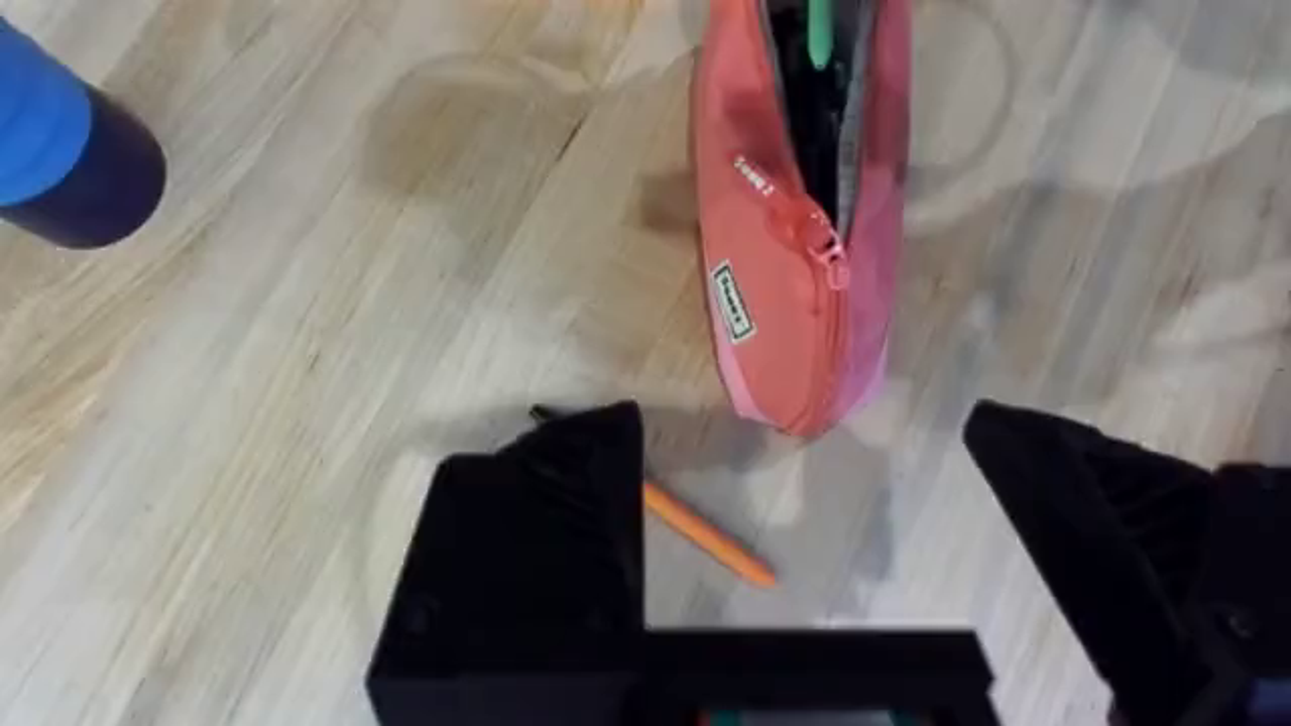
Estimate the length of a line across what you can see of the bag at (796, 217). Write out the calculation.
Physical span ≈ 8.9 cm
Opposite edges: (700, 217), (900, 217)
Span in pixels = 900 - 700 = 200 px
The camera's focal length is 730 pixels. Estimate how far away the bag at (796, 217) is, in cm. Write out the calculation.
Depth = focal length × physical span / span in pixels = 730 × 8.9 / 200 = 32.5 cm
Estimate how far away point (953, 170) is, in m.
0.41
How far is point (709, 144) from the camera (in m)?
0.34
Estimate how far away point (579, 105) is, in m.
0.40
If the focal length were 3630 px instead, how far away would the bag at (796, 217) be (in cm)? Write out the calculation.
Depth = focal length × physical span / span in pixels = 3630 × 8.9 / 200 = 161.5 cm
